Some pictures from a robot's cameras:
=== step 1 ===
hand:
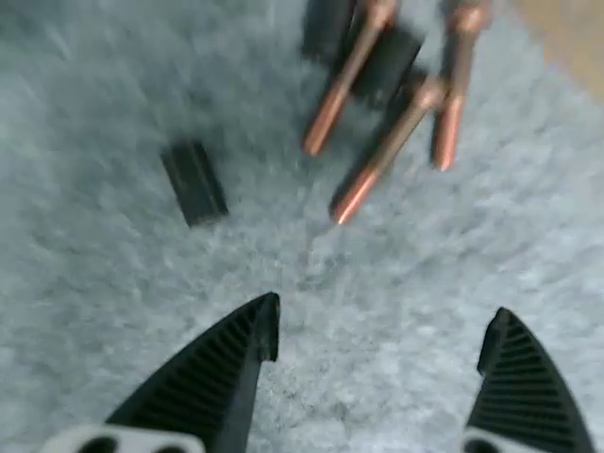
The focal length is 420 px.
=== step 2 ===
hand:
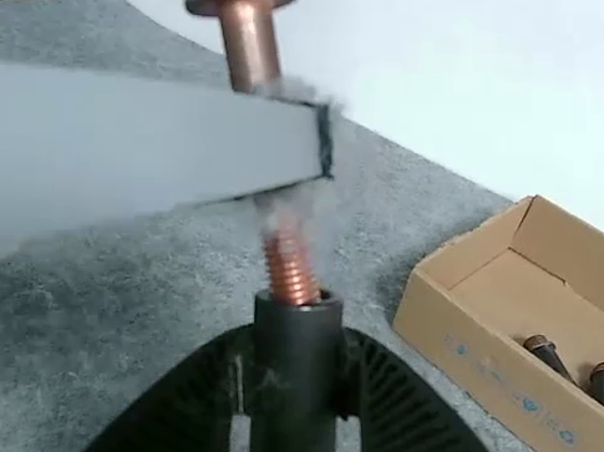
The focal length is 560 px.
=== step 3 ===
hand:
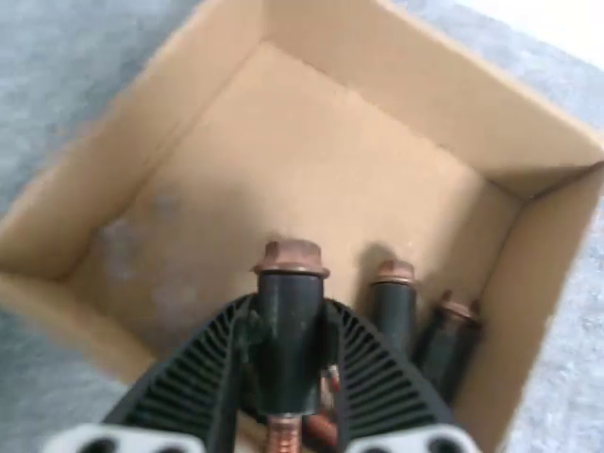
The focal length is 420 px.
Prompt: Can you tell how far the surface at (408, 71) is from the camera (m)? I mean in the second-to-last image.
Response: About 0.503 m from the camera.

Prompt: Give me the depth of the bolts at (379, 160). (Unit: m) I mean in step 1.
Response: It's roughly 0.177 m from the lens.

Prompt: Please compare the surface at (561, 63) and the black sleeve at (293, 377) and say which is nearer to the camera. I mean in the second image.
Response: The black sleeve at (293, 377), it seems.

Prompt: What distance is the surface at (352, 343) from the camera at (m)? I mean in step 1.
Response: About 0.184 m from the camera.

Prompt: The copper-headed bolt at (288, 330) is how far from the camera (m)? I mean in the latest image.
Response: I'd say 0.117 m.

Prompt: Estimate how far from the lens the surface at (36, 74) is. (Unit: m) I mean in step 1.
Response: Maybe 0.180 m.

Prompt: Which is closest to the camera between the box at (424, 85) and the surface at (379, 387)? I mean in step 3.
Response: The surface at (379, 387) is closest.

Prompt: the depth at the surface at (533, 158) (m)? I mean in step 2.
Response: It's about 0.468 m away.

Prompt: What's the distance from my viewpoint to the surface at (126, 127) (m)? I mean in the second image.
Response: That's 0.081 m.

